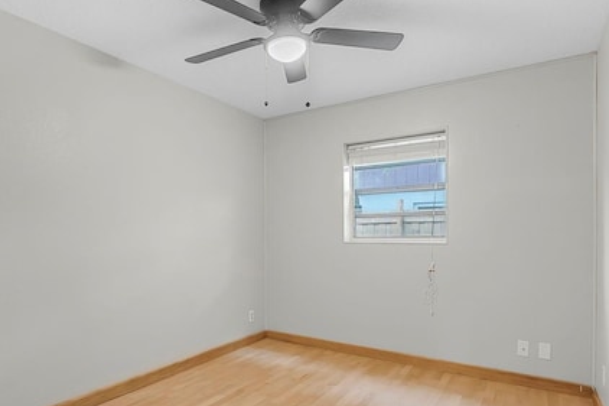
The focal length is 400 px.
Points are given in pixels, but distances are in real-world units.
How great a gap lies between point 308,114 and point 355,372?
247cm

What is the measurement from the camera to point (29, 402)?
2.09 metres

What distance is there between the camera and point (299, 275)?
4.06 m

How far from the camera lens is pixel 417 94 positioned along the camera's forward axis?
3594 mm

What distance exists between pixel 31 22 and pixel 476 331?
12.2 feet

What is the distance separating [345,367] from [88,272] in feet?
7.12

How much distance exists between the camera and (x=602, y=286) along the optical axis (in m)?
2.67

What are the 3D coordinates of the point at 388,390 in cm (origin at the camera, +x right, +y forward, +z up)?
(60, 287, -136)

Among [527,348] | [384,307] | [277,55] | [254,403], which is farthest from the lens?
[384,307]

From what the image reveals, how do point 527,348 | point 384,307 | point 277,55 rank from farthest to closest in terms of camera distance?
point 384,307 > point 527,348 > point 277,55

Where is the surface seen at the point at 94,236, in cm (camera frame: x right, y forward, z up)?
(-142, 255, -23)

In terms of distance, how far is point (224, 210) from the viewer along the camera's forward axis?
3.76m

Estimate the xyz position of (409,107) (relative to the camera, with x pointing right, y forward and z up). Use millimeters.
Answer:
(881, 3626, 808)

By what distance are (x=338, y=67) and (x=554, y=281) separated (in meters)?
2.20

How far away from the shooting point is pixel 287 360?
3.47 meters

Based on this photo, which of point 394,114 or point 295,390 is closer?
point 295,390

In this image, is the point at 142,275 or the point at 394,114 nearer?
the point at 142,275

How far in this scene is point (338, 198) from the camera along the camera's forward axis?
391cm

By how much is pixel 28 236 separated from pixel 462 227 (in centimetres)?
309

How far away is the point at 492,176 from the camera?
3.26 m

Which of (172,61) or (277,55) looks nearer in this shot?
(277,55)

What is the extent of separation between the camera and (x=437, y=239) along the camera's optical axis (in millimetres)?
3508

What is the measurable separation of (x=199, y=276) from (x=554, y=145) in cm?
291
